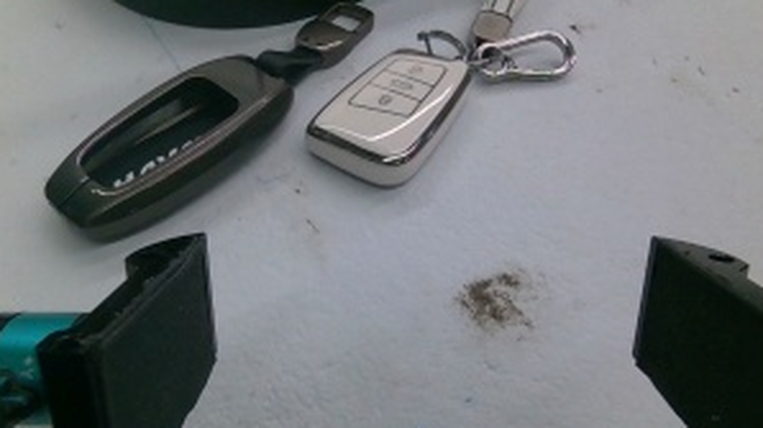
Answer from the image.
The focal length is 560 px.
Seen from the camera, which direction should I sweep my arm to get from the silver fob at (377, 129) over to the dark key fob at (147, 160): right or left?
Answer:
left
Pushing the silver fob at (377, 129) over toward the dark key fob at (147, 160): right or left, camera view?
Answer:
left
